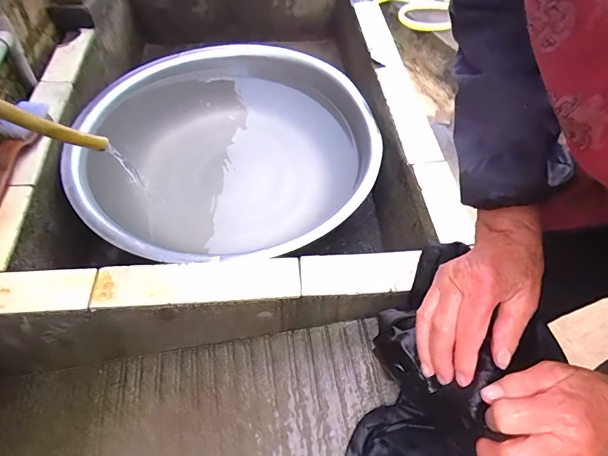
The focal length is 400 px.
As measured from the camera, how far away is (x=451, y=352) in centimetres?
32.1

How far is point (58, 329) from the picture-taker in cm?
46.6

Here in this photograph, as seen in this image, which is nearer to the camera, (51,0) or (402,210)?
(402,210)

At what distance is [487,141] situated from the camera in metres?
0.356

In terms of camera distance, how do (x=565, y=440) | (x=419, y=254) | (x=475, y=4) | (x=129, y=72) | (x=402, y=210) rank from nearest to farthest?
1. (x=565, y=440)
2. (x=475, y=4)
3. (x=419, y=254)
4. (x=402, y=210)
5. (x=129, y=72)

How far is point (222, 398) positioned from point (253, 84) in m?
0.586

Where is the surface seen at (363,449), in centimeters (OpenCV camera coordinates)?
(6.2, 23.2, 41.8)

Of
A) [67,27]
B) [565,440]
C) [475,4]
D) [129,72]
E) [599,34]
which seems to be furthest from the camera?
[67,27]

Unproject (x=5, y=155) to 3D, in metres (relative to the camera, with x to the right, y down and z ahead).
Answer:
(-0.422, -0.103, 0.564)

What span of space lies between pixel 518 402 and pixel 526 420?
0.012m

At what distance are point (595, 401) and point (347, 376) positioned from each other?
0.806 ft

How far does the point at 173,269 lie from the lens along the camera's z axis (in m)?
0.473

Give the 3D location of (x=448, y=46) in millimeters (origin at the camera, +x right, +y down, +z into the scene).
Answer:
(669, -838, 1842)

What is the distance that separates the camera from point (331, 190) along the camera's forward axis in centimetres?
74.5

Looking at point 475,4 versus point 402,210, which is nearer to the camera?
point 475,4

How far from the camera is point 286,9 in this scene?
101.0 cm

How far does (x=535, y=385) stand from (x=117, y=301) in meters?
0.418

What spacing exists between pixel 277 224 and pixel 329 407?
33.4 cm

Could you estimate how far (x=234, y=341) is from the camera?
1.684ft

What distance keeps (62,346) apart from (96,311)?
9.1 cm

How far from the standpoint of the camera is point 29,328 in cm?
46.0

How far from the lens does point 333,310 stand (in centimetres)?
48.4
